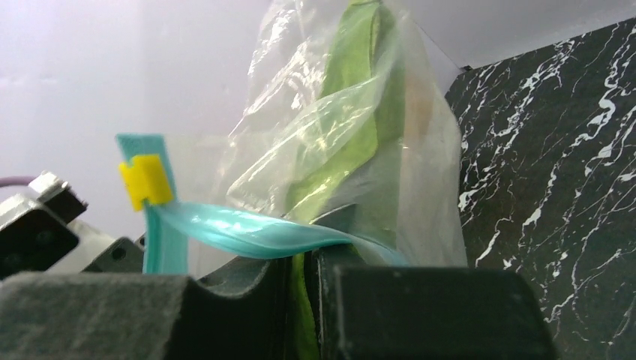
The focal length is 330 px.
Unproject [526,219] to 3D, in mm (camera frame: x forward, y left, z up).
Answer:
(415, -268, -46)

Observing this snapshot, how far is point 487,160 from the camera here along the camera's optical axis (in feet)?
1.783

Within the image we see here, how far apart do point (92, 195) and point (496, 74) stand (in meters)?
0.853

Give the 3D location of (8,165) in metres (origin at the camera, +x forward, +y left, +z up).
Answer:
(0.575, 0.553, 0.032)

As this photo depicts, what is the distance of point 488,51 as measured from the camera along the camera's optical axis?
2.401 feet

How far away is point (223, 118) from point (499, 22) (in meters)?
0.602

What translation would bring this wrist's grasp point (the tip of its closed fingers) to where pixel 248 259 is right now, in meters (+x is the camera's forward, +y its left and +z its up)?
(-0.059, 0.011, -0.004)

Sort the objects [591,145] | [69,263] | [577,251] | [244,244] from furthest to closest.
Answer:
[591,145] > [577,251] > [69,263] > [244,244]

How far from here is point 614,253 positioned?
31.6cm

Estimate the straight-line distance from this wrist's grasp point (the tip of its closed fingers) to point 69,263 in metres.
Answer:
0.164

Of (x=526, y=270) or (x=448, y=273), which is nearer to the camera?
(x=448, y=273)

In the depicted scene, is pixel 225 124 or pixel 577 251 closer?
pixel 577 251

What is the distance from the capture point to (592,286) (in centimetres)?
31.3

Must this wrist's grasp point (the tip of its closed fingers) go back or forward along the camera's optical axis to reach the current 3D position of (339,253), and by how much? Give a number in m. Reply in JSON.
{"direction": "back", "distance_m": 0.054}

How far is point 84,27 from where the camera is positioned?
0.593 metres

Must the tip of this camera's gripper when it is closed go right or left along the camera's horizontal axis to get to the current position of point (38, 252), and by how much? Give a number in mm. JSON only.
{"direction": "left", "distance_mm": 161}

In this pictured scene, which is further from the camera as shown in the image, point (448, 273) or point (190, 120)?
point (190, 120)

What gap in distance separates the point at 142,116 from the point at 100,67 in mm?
113

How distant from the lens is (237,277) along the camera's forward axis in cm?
7.5

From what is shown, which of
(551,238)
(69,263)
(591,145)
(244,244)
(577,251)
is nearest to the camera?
(244,244)

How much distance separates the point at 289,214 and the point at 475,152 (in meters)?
0.542

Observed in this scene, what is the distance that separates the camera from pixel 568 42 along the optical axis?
56.0cm

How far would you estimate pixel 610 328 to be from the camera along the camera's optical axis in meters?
0.284

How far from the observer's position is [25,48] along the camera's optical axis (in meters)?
0.567

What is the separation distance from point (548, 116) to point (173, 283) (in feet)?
1.953

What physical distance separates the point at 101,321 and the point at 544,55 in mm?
752

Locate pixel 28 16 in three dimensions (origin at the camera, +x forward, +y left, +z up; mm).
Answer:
(564, 507, 291)
